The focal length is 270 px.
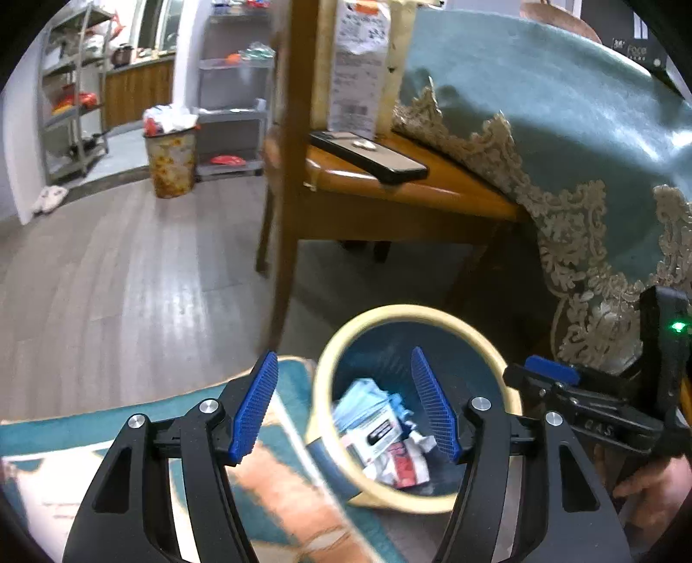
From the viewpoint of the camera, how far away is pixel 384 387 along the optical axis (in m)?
0.470

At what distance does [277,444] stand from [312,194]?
255 millimetres

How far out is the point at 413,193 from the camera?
0.892ft

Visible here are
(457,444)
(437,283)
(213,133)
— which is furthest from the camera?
(213,133)

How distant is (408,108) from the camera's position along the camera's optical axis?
42.5 centimetres

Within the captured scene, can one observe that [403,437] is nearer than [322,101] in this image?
No

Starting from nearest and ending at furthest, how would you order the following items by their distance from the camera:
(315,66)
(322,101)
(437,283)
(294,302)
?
(315,66) → (322,101) → (294,302) → (437,283)

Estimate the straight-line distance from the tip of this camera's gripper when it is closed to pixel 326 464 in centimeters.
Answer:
14.5

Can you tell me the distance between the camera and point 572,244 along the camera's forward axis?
27.8 cm

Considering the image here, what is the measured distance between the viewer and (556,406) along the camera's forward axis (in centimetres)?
11.6

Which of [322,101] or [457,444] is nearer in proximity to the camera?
[457,444]

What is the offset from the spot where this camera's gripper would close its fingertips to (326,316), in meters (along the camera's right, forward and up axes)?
(-0.050, 0.524, -0.040)

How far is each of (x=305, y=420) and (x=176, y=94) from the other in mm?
1374

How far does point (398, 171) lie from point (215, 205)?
2.922 feet

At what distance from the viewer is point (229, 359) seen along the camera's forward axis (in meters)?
0.514

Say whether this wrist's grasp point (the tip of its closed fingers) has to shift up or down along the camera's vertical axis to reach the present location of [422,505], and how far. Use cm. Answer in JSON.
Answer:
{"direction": "down", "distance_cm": 16.3}

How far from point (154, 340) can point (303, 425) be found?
0.471 m

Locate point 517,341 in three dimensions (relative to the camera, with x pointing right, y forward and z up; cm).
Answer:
(54.6, 70.9, -17.8)

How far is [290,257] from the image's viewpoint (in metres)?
0.320

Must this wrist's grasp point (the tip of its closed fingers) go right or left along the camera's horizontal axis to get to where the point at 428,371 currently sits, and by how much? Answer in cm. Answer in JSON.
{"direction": "right", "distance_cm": 3.2}

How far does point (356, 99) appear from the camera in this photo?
32.8 cm

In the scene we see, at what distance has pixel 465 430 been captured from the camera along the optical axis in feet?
0.220

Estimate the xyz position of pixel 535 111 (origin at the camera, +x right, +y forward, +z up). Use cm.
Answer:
(24.7, 22.4, 22.7)

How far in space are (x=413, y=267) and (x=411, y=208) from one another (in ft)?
1.953

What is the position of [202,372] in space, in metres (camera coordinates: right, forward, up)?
(-0.300, 0.474, -0.180)

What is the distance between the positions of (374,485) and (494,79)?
523mm

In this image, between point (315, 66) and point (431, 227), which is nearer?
point (315, 66)
